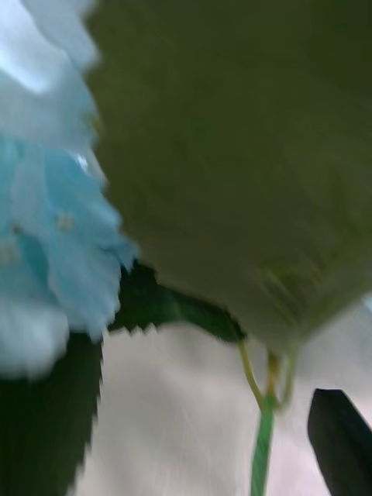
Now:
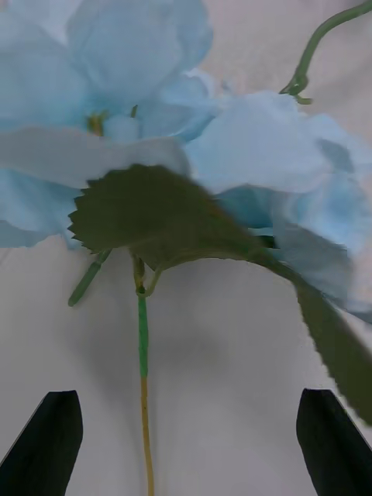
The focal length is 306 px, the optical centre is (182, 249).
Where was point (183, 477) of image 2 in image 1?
out of view
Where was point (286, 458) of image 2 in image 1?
out of view
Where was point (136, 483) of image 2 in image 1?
out of view
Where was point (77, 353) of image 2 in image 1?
out of view
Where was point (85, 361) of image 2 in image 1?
out of view
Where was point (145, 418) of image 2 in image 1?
out of view
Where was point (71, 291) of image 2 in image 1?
out of view
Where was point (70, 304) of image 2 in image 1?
out of view
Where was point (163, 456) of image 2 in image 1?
out of view
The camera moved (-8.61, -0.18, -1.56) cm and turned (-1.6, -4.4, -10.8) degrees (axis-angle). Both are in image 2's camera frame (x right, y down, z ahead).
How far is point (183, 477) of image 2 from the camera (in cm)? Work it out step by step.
Same point in image 1: out of view, so can't triangulate
Depth ≈ 16.1 cm
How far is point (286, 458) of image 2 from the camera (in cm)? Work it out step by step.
Same point in image 1: out of view, so can't triangulate
Depth ≈ 14.9 cm
